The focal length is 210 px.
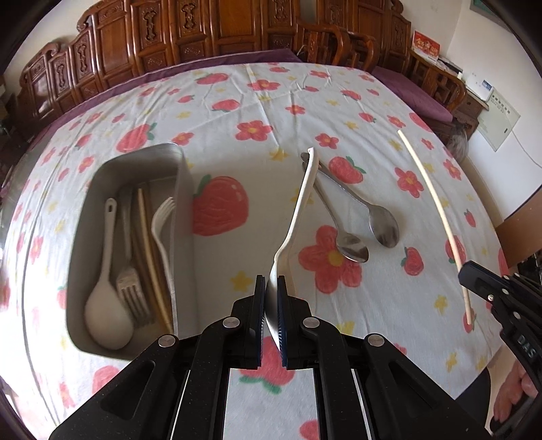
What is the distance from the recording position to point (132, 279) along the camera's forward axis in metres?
0.157

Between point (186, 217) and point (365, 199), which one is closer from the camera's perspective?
point (186, 217)

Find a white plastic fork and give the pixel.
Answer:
(162, 217)

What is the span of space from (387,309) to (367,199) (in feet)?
0.426

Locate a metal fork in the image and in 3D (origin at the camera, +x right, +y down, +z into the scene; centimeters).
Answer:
(130,287), at (-12.8, 5.2, 15.4)

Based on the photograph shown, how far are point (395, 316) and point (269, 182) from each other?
0.663 ft

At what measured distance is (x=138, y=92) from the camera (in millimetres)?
379

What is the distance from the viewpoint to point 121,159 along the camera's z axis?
0.188 metres

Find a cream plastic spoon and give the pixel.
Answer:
[297, 210]

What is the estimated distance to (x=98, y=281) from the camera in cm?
14.9

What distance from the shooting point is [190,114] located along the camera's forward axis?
1.007ft

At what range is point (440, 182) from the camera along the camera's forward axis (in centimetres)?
26.2

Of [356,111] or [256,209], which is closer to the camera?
[256,209]

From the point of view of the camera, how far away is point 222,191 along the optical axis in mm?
229

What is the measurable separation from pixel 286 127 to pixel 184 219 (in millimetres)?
211

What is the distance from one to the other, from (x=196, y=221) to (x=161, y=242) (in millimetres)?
44

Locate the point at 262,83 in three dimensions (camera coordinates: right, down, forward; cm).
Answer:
(-1.7, -32.0, 37.0)

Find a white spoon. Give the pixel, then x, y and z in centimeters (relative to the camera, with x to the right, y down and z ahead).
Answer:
(104, 304), at (-15.4, 6.9, 13.9)

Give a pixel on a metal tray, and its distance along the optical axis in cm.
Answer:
(184, 189), 18.5 cm

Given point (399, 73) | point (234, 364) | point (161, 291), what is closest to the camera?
point (234, 364)

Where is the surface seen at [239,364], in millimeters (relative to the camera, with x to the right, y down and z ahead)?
(-12, 50, 66)

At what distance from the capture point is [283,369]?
0.149m
